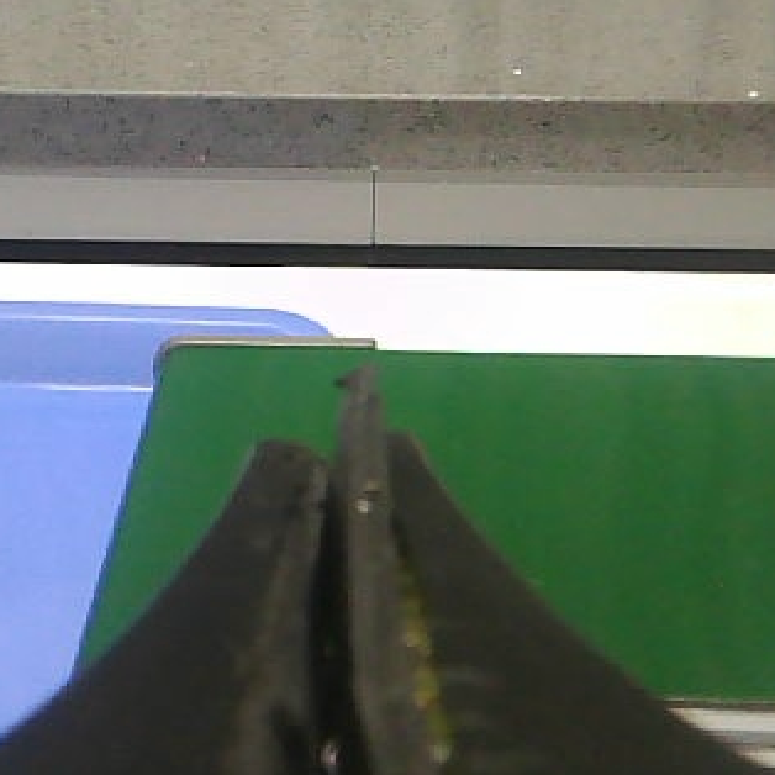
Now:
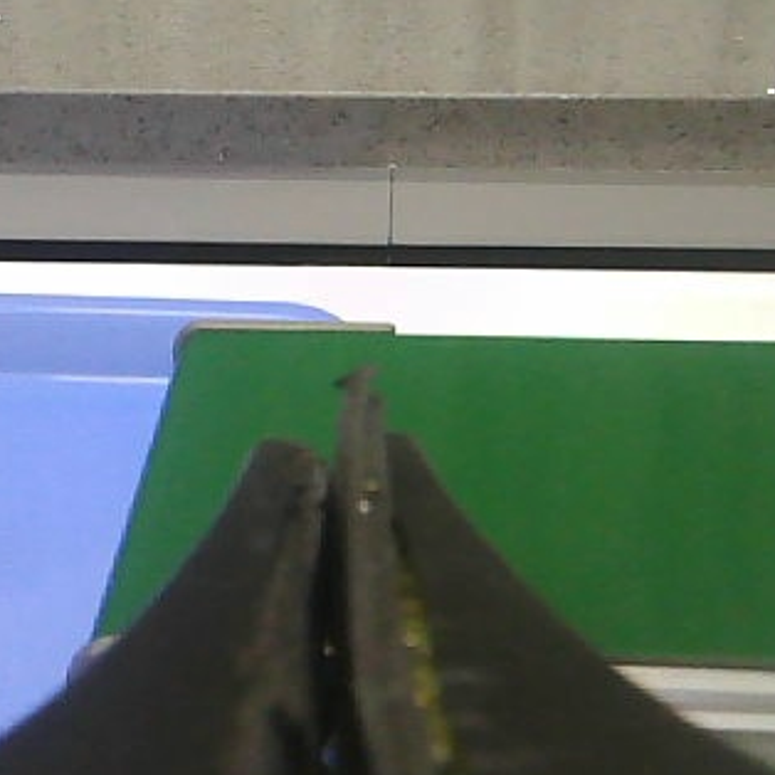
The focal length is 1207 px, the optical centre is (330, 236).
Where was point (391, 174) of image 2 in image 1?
[373, 175]
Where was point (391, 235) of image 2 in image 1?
[373, 236]
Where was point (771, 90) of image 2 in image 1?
[753, 92]
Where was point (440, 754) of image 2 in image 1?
on the gripper
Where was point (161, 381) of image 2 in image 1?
[143, 389]
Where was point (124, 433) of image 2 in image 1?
[107, 442]
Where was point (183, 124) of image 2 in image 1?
[166, 125]
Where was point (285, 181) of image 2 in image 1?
[268, 181]
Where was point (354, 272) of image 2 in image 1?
[337, 272]
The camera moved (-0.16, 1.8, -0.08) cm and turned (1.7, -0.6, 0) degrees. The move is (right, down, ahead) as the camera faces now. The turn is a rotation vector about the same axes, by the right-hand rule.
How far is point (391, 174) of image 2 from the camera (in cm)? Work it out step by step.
Match in image 1: (373, 175)
Lens distortion: small
Without the rotation = (373, 175) rotated by (-1.7, 0.6, 0) degrees = (386, 211)
Disparity in y = 211 - 174 = 37 px
Pixels from centre = 211 - 236 = -25 px
Depth = (focal length * move down - pixels from centre * move ahead) / disparity = (1207 * 1.8 - (-25) * (-0.08)) / 37 = (2172.6 - 2) / 37 = 2170.6 / 37 = 58.7 cm
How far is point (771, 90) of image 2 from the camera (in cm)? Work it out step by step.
Match in image 1: (753, 92)
Lens distortion: small
Without the rotation = (753, 92) rotated by (-1.7, 0.6, 0) degrees = (766, 128)
Disparity in y = 128 - 90 = 38 px
Pixels from centre = 128 - 236 = -108 px
Depth = (focal length * move down - pixels from centre * move ahead) / disparity = (1207 * 1.8 - (-108) * (-0.08)) / 38 = (2172.6 - 8.64) / 38 = 2163.96 / 38 = 56.9 cm
